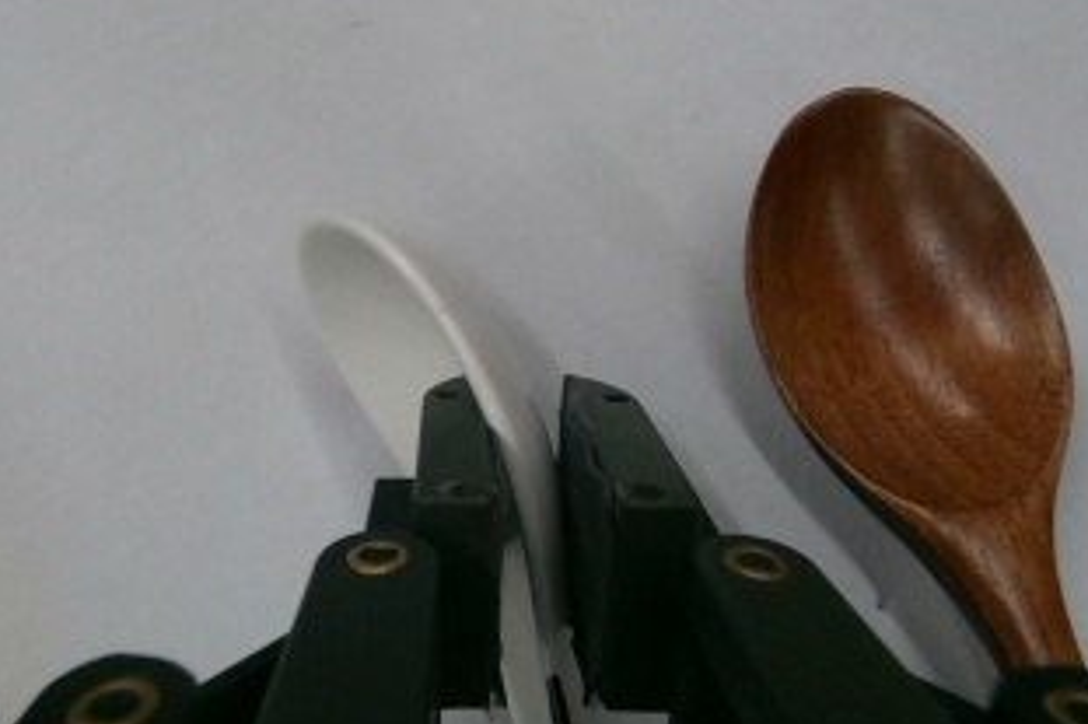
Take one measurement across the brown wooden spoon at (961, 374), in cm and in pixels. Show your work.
Physical span ≈ 3.8 cm
Opposite edges: (818, 446), (1062, 324)
Span in the image = √((1062 - 818)² + (446 - 324)²) = 273 px
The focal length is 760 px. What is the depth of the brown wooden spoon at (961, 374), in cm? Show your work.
Depth = focal length · physical span / span in the image = 760 · 3.8 / 273 = 10.6 cm
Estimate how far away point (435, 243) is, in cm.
13.6
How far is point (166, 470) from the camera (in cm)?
12.5
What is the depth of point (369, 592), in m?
0.064
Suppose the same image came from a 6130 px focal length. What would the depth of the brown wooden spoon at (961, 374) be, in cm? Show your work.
Depth = focal length · physical span / span in the image = 6130 · 3.8 / 273 = 85.3 cm
